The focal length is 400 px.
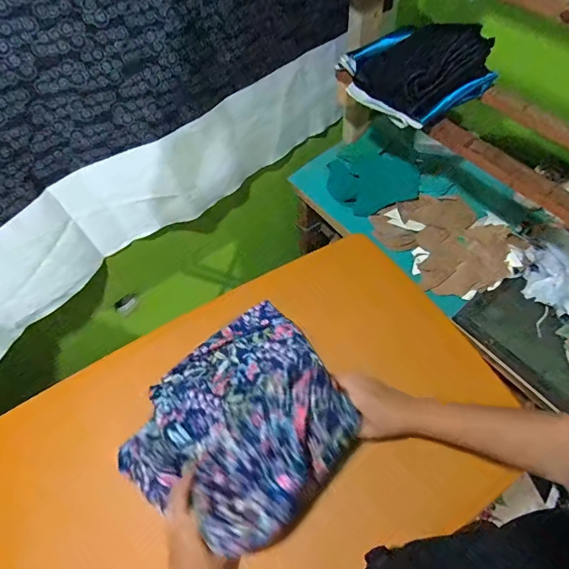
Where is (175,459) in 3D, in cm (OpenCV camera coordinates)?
(-14.9, 23.8, 55.9)

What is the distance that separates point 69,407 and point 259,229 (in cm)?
67.0

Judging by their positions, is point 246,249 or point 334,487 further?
point 246,249

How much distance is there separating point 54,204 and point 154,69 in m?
0.31

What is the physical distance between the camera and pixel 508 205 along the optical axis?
3.121 feet

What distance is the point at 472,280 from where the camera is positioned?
83.2cm

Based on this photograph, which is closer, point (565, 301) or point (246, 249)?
point (565, 301)

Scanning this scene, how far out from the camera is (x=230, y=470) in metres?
0.48

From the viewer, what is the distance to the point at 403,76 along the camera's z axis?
706 mm

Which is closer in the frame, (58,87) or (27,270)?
(58,87)

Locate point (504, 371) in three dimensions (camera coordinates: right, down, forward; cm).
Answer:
(41.1, 16.2, 75.8)

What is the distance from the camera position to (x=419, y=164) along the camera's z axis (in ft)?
3.46

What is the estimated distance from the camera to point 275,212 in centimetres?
113.8

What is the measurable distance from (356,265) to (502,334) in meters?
0.31

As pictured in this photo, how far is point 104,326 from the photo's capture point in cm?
109.1

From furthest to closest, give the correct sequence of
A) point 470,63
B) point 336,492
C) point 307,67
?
point 307,67 > point 470,63 > point 336,492

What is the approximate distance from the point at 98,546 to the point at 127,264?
2.078 ft

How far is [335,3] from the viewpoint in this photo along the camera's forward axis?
2.561ft

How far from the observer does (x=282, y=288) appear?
0.83 metres

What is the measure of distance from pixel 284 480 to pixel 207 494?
87mm

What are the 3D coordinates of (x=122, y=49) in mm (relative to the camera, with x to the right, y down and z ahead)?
(-246, -357, 598)

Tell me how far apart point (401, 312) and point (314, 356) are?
0.21 m

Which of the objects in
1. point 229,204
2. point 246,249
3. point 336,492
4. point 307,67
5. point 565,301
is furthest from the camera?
point 246,249
